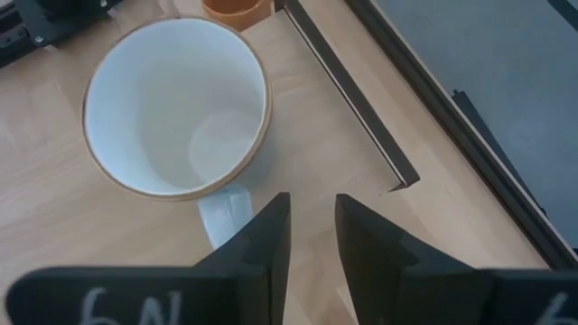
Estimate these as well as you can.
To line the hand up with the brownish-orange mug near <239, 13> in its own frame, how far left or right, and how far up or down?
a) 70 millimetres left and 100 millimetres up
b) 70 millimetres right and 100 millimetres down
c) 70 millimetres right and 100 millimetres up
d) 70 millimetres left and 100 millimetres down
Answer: a
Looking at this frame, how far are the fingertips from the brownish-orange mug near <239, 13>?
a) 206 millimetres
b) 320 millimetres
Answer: b
